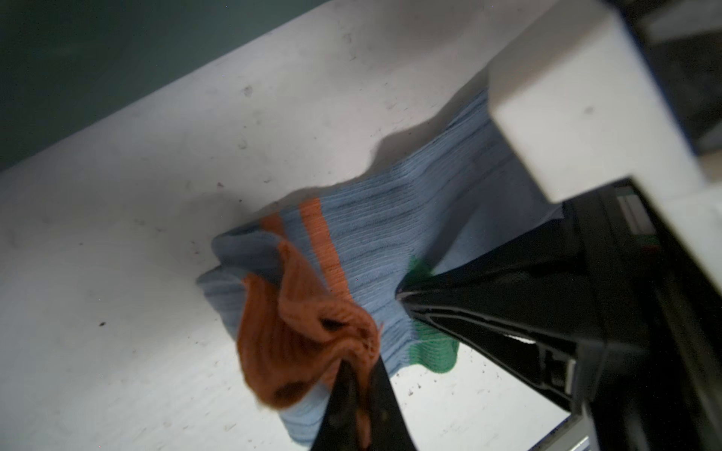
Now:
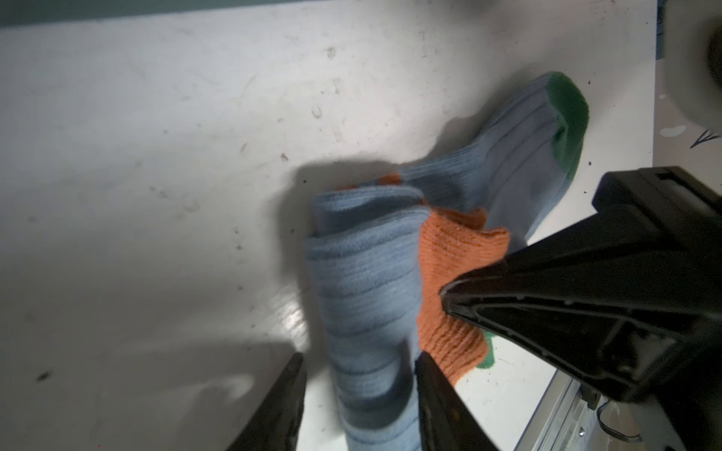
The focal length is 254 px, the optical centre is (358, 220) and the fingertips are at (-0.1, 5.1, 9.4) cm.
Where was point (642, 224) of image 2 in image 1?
[563, 244]
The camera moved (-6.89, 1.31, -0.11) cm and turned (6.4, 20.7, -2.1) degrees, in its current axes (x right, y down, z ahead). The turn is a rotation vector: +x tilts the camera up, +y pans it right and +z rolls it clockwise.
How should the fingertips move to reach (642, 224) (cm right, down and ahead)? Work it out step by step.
Same point in image 1: (563, 244)
Lens distortion: small
With the camera's turn undone = (563, 244) rotated by (-6.4, -20.7, 2.1) degrees = (442, 271)
Parallax in x = 442 − 642 = -200 px
Pixels from centre = 442 − 358 = 84 px
Depth = (focal length × move right − pixels from centre × move ahead) / parallax = (254 × (-6.89) − 84 × (-0.11)) / (-200) = (-1750.06 − (-9.24)) / (-200) = -1740.82 / (-200) = 8.7 cm
Right of the camera = (x − centre x) × depth / focal length = (642 − 358) × 8.7 / 254 = 9.7 cm
Down from the camera = (y − centre y) × depth / focal length = (224 − 220) × 8.7 / 254 = 0.1 cm
Offset = (right, down, depth) − fingertips = (9.7, 0.1, 8.7) − (-0.1, 5.1, 9.4) = (9.8, -5.0, -0.7) cm
Between the fingers? no
